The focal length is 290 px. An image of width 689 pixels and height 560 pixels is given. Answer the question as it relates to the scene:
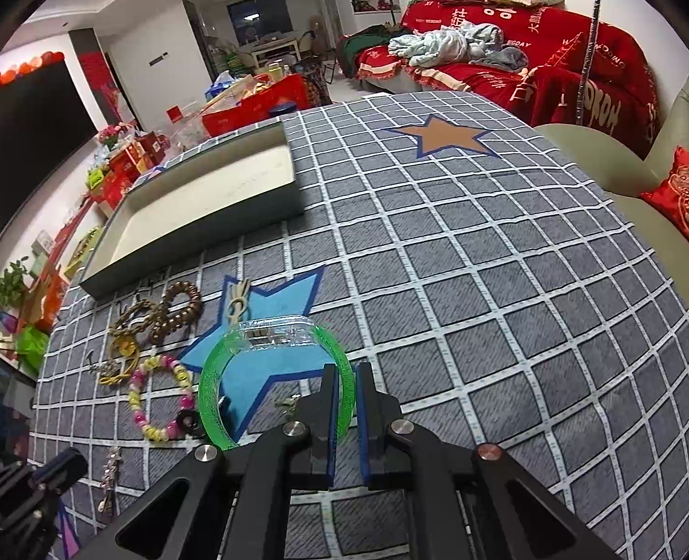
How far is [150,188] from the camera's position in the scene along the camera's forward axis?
1.221ft

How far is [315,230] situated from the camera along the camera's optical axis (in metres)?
0.244

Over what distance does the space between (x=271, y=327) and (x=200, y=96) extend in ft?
16.912

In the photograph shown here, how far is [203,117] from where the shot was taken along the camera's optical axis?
720 millimetres

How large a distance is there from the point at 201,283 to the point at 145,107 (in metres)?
5.136

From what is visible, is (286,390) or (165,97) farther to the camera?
(165,97)

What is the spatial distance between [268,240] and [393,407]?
0.655ft

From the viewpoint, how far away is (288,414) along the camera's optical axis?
5.92 inches

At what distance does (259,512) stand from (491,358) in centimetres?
15.1

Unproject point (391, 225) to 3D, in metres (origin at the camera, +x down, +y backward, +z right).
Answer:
(-0.045, -0.233, 0.039)

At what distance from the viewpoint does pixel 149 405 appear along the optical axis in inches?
6.46

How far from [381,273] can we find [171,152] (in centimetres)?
330.5

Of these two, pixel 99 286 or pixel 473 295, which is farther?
pixel 99 286

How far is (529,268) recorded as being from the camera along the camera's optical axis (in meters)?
0.184

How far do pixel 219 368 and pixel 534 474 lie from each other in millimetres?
178

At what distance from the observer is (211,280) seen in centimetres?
23.2

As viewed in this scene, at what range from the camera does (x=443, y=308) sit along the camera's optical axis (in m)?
0.177

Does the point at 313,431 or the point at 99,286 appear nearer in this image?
the point at 313,431

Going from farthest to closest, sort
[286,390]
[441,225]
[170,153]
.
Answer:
[170,153]
[441,225]
[286,390]

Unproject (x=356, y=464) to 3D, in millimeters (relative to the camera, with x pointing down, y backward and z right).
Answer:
(96, -126, 6)

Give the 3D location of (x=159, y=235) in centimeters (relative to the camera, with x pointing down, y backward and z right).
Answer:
(-6.1, -30.3, -23.3)

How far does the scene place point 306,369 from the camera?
16.7cm

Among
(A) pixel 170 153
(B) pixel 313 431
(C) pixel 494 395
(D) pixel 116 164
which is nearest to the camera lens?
(B) pixel 313 431
